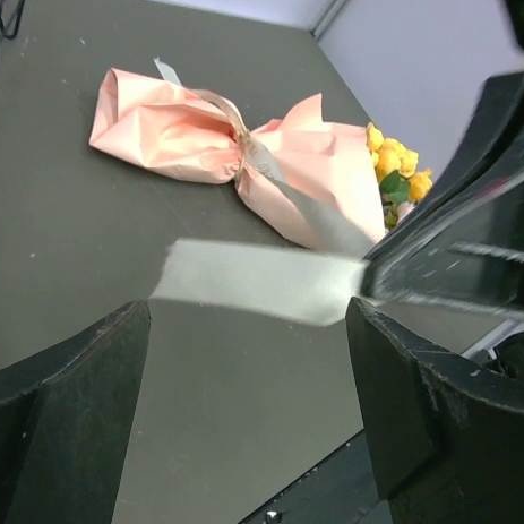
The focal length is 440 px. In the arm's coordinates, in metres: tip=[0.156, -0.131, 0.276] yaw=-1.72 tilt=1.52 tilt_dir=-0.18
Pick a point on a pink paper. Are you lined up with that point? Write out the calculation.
Pink paper: at (153, 122)
Where the gripper would land if it went straight down: (82, 458)
Offset right in the image ≈ -0.008 m (measured in the arm's xy plane; from this camera angle, the point appears right of the landing spot)
Offset up in the image ≈ 0.347 m
Image right, in the arm's axes = (cos(yaw), sin(yaw)) = (cos(-1.72), sin(-1.72)) = (-0.149, -0.989)
Image up, in the arm's axes = (-sin(yaw), cos(yaw)) = (0.989, -0.149)
Move = offset right × image right + offset up × image up = -0.008 × (-0.149, -0.989) + 0.347 × (0.989, -0.149) = (0.344, -0.044) m
Target = tip + move = (0.156, -0.131) + (0.344, -0.044) = (0.500, -0.175) m
Distance to move = √(0.344² + (-0.044)²) = 0.347 m
Lined up (within 0.02 m)? 0.347 ≥ 0.02, so no
